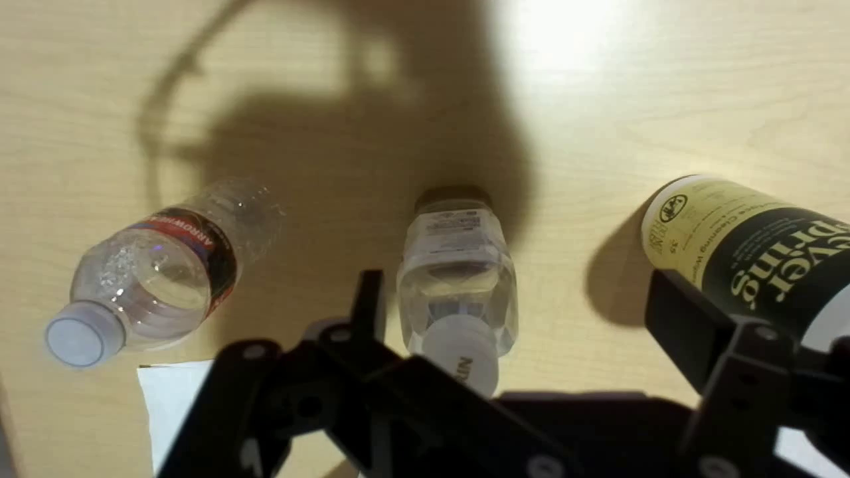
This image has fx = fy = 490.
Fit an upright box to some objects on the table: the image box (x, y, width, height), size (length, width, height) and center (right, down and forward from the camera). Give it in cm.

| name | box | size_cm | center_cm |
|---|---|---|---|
| plastic water bottle | [45, 179, 237, 188] | [5.7, 4.1, 20.1] | [-13.3, 0.5, 29.6] |

